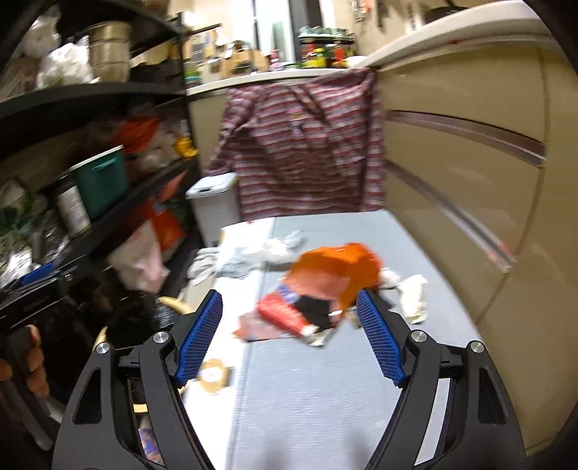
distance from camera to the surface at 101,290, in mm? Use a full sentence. The distance between the lens and the surface at 101,290 is 501 mm.
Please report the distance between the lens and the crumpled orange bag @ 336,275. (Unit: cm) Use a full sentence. The camera is separated from the crumpled orange bag @ 336,275 by 34.9 cm.
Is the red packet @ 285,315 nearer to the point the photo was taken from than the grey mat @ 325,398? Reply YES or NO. NO
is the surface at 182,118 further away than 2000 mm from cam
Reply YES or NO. NO
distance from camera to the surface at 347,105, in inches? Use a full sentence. The distance between the lens and the surface at 347,105 is 27.4 in.
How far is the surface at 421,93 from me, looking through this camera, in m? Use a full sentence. The distance from the camera to the surface at 421,93 is 0.389 m.
